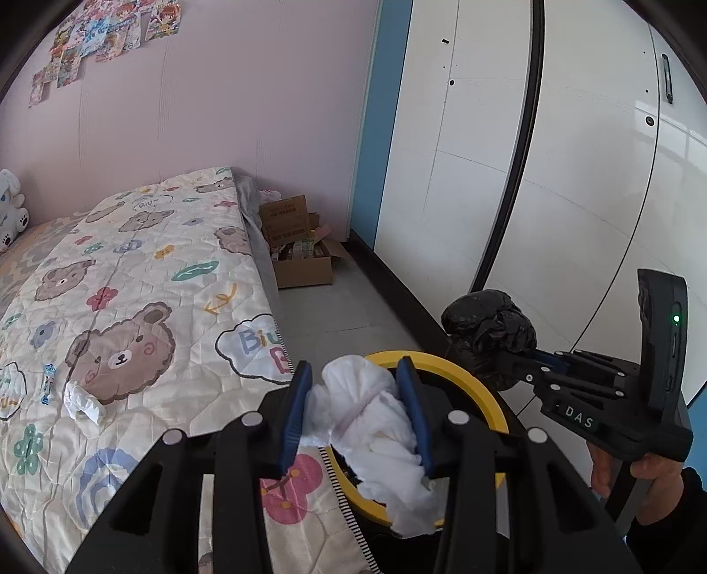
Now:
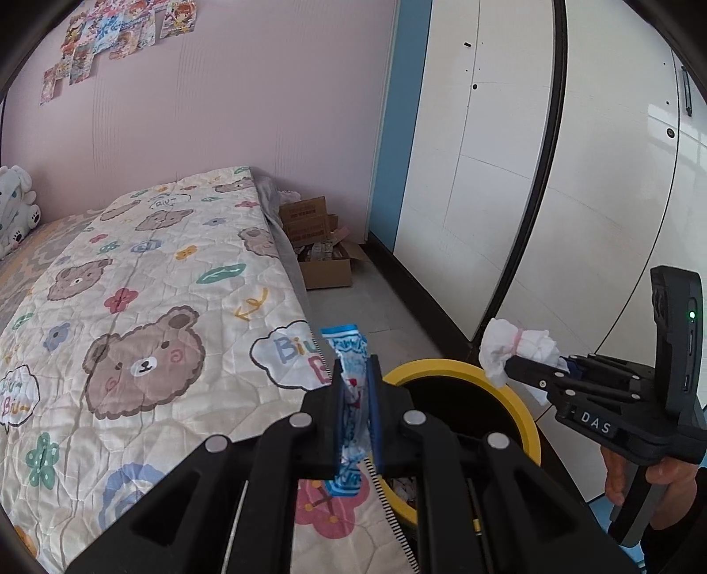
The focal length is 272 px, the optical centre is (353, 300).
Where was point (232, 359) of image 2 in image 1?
[199, 350]
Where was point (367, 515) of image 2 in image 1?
[319, 502]
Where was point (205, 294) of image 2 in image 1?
[178, 291]
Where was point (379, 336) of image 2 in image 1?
[359, 332]
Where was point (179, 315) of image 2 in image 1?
[153, 311]
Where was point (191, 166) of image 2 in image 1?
[174, 167]
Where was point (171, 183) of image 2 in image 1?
[154, 185]
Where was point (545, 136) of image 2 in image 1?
[521, 129]
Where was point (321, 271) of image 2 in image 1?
[301, 269]
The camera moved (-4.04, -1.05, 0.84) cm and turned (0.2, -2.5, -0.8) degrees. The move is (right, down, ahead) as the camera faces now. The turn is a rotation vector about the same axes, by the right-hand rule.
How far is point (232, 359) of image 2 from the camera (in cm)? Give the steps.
Match in image 1: (199, 350)
Lens distortion: too large to triangulate
Depth ≈ 33.7 cm
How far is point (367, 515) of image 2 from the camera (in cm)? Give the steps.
Match in image 1: (319, 502)
Lens distortion: too large to triangulate
Depth ≈ 20.2 cm
